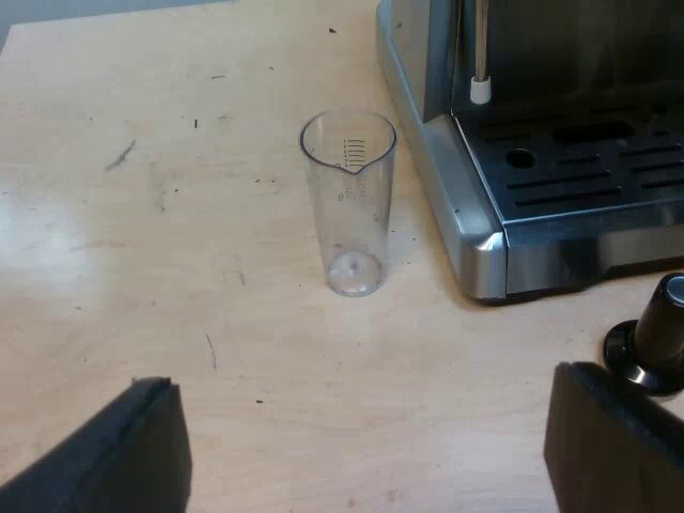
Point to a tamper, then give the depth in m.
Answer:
[654, 337], 0.341 m

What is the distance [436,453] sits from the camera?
34.7 cm

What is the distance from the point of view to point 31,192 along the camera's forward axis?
1.626 ft

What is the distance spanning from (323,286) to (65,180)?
232mm

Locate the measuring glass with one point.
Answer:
(350, 203)

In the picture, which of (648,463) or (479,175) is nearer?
(648,463)

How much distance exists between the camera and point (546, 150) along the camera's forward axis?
0.42m

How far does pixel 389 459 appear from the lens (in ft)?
1.14

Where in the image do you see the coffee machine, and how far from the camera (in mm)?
(577, 171), 404 mm

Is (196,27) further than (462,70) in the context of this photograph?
Yes

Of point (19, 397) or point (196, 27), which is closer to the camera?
point (19, 397)

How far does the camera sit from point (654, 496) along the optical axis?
0.08m

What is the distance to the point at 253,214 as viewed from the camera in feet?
1.55

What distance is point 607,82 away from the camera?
0.45 metres

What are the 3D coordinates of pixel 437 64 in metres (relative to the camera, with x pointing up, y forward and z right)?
(0.135, 0.421, 0.056)

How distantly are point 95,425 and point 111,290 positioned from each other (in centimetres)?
35.5

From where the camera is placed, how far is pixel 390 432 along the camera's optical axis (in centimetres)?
35.6

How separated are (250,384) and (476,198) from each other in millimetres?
175

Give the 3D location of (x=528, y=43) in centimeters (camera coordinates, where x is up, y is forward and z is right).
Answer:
(14.7, 41.8, 11.4)

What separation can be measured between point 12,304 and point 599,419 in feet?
1.37
